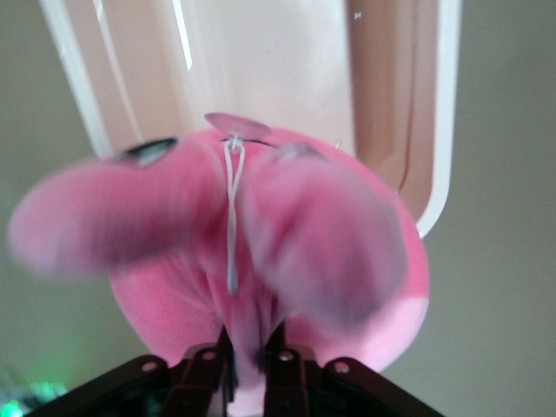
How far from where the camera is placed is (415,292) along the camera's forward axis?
15.0cm

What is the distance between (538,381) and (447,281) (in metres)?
0.231

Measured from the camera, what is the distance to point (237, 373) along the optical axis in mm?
126

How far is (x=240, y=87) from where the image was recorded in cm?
34.3

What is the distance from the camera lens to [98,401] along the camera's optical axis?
0.095 metres

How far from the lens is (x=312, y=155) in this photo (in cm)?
14.8

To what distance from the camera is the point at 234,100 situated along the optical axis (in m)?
0.348

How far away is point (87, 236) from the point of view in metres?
0.129

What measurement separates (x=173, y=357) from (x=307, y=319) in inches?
2.53

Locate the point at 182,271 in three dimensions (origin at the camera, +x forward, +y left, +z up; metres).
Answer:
(0.143, 0.042, -0.026)

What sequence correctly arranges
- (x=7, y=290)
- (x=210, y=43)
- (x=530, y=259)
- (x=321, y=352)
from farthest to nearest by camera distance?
(x=7, y=290)
(x=530, y=259)
(x=210, y=43)
(x=321, y=352)

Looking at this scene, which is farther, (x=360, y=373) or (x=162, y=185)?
(x=162, y=185)

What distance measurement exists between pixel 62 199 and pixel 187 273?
59 mm

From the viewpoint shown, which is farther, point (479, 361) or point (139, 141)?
point (479, 361)

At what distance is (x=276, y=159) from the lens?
0.483ft

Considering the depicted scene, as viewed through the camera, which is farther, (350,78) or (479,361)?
(479,361)

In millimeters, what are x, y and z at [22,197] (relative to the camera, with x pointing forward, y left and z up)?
(395, 306, 14)

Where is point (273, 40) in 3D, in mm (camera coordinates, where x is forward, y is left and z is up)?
(326, 7, 165)

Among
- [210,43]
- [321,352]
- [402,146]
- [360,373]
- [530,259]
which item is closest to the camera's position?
[360,373]

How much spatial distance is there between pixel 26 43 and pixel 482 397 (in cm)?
72.8

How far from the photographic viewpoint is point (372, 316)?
135mm

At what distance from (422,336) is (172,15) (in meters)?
0.487

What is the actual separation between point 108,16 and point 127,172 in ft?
0.872
